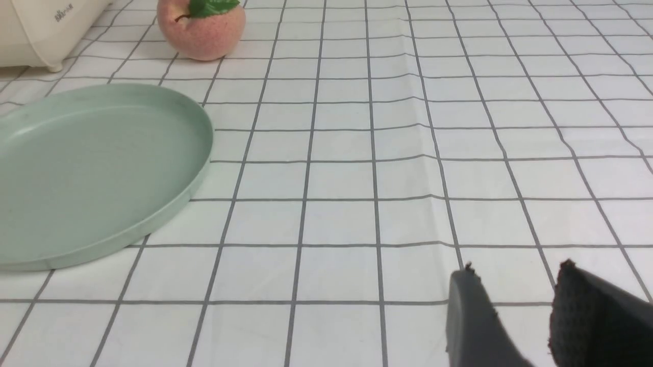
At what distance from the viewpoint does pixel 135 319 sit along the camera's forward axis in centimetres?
24.8

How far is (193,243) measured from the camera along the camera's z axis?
286 millimetres

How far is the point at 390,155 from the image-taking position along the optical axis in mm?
344

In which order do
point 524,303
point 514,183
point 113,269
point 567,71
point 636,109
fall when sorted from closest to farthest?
point 524,303
point 113,269
point 514,183
point 636,109
point 567,71

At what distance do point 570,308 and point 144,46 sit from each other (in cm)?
50.3

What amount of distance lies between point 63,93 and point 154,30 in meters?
0.170

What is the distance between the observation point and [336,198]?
31.2 cm

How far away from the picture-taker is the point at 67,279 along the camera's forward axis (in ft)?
0.881

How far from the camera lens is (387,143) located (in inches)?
13.97

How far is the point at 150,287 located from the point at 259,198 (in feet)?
0.291

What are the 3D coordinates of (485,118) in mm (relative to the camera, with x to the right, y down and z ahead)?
(121, -59, 376)

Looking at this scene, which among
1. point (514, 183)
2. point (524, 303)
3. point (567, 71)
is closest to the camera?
point (524, 303)

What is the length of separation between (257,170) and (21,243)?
154mm

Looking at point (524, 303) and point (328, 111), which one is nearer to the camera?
point (524, 303)

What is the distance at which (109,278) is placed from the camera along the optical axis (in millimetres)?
268

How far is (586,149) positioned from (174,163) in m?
0.302

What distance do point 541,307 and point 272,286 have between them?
0.476 feet

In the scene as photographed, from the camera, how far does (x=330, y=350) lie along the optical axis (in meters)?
0.232

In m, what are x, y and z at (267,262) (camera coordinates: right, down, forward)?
(-0.041, 0.042, 0.274)

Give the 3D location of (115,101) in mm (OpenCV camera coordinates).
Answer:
(-188, -77, 395)

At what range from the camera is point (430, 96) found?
403 mm

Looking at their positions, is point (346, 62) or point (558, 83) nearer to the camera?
point (558, 83)

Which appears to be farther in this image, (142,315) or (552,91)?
(552,91)
